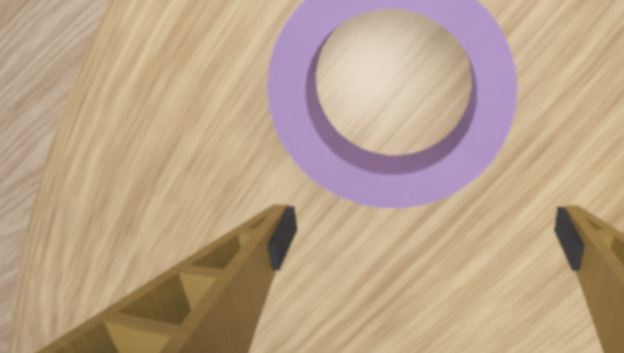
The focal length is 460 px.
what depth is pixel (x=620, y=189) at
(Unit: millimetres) about 213 millimetres
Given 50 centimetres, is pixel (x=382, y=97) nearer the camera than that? yes
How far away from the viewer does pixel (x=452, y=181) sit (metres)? about 0.206 metres
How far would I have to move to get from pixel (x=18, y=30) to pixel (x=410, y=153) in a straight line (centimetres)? about 26.2 centimetres
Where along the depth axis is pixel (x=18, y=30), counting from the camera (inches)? about 10.1 inches
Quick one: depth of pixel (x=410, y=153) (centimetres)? about 23.0 centimetres
